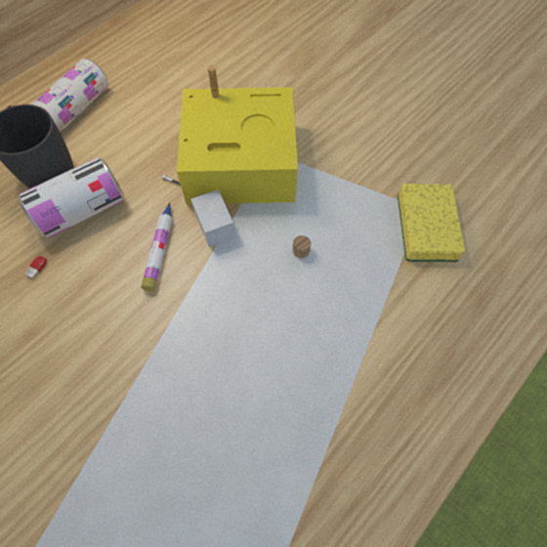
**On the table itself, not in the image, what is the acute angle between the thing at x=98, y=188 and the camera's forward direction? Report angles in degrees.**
56

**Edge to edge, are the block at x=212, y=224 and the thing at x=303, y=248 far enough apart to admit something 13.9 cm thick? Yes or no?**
No.

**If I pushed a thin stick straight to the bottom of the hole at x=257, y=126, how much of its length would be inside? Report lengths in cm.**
0.4

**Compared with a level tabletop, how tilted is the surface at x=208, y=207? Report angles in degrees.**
0

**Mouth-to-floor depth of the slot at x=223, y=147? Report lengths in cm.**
0.9

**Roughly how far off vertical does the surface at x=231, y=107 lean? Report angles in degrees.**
90

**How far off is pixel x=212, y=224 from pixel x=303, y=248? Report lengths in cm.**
12.5

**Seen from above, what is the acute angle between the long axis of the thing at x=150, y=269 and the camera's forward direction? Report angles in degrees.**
6

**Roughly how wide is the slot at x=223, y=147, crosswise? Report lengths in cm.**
1.6

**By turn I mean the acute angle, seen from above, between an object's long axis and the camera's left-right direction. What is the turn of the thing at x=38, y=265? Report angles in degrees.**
63

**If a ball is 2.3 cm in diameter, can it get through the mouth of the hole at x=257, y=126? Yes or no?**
Yes.

